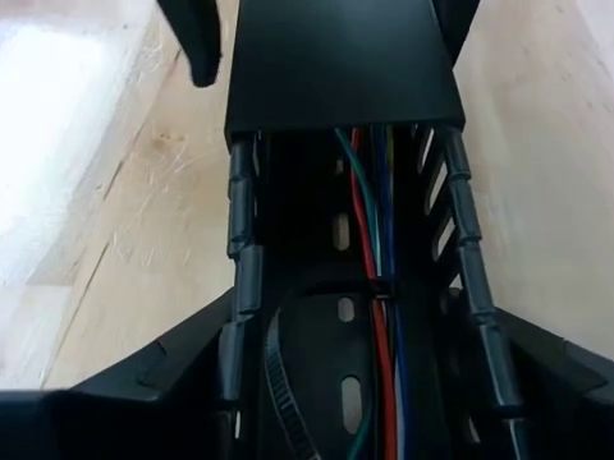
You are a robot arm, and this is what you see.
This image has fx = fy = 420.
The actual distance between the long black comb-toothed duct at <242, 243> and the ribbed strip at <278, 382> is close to forty-one millimetres.
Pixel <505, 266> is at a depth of one hundred twenty-three millimetres.
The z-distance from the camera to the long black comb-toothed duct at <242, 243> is eighty-one millimetres.
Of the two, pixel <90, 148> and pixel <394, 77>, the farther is pixel <90, 148>.
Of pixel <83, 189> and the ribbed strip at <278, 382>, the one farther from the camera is pixel <83, 189>.
